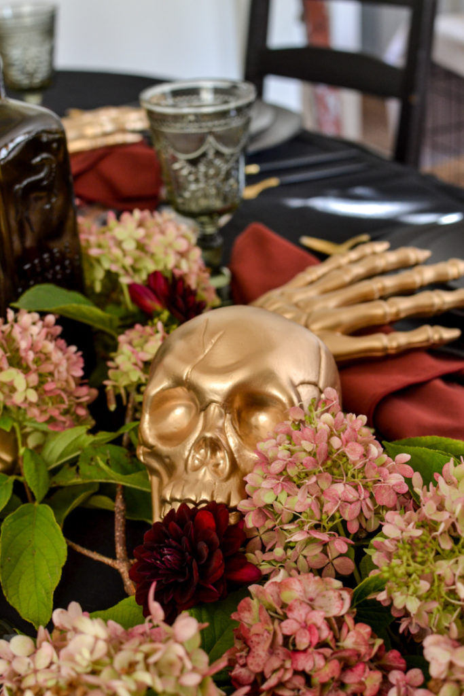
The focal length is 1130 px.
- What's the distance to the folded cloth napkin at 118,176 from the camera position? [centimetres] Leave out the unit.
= 116.6
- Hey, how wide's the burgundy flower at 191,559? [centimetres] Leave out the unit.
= 6.5
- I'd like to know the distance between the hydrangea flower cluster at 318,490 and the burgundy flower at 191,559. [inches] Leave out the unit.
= 3.1
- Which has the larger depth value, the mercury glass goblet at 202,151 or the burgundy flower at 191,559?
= mercury glass goblet
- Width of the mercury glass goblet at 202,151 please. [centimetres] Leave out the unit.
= 7.3
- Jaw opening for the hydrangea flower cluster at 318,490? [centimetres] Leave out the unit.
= 9.6
